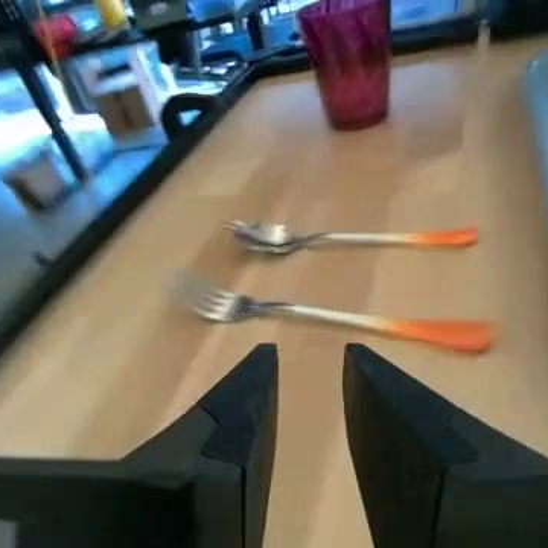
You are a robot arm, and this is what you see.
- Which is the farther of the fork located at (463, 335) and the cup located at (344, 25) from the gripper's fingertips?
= cup
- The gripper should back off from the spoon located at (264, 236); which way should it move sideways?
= right
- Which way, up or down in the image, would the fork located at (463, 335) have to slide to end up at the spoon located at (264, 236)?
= up
